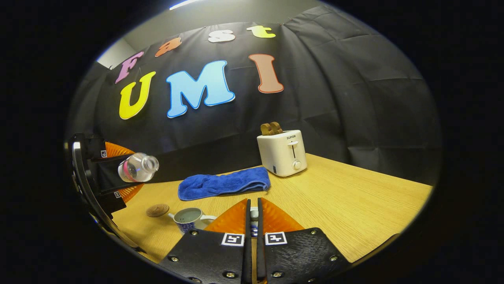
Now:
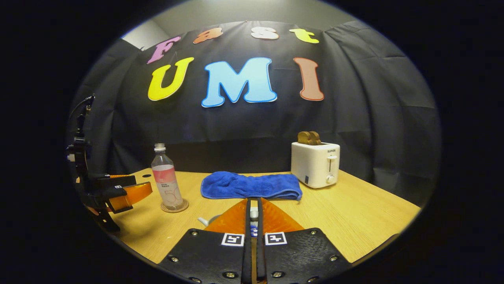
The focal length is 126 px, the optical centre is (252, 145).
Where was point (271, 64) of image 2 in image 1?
[226, 65]
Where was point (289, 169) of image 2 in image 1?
[260, 163]
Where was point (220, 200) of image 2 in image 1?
[196, 201]
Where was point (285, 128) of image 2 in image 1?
[249, 124]
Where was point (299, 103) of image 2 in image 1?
[259, 98]
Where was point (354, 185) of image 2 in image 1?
[327, 167]
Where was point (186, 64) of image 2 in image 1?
[149, 78]
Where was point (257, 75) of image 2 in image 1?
[214, 79]
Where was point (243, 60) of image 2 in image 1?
[201, 66]
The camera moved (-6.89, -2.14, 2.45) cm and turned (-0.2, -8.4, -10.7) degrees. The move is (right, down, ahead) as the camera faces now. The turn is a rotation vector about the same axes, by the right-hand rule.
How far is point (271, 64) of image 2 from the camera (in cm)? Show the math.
Match in image 1: (226, 65)
Lens distortion: too large to triangulate
Estimated depth: about 57.8 cm
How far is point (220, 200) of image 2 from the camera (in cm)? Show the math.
Match in image 1: (196, 201)
Lens distortion: too large to triangulate
Estimated depth: about 34.7 cm
